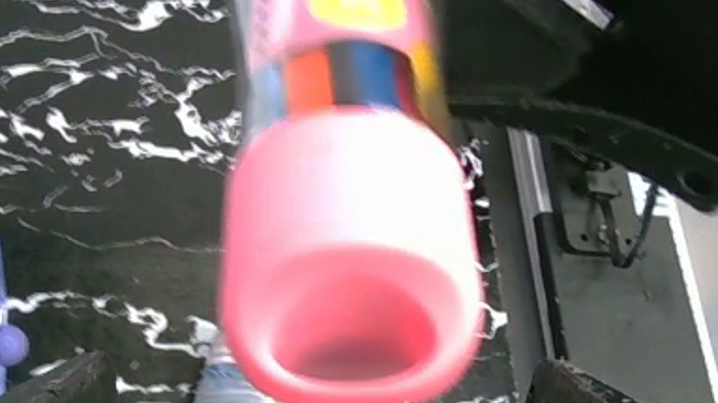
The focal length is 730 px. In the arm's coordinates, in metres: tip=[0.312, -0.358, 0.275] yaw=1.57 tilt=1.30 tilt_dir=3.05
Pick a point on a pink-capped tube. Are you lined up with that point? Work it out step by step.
Pink-capped tube: at (351, 282)
Going straight down, the gripper lands at: (325, 379)
Gap right in the picture ≈ -0.011 m, ignoring height (the point only appears right of the landing spot because of the viewpoint)
Gap up in the picture ≈ 0.000 m
Picture right, in the arm's axes = (cos(yaw), sin(yaw)) = (cos(1.57), sin(1.57)) = (0.001, 1.000)
Picture up, in the arm's axes = (-sin(yaw), cos(yaw)) = (-1.000, 0.001)
Move = gap right * picture right + gap up * picture up = -0.011 * (0.001, 1.000) + 0.000 * (-1.000, 0.001) = (0.000, -0.011) m
Target = tip + move = (0.312, -0.358) + (0.000, -0.011) = (0.312, -0.369) m
Distance to move = sqrt(0.000^2 + (-0.011)^2) = 0.011 m
Lined up (within 0.02 m)? 0.011 < 0.02, so yes
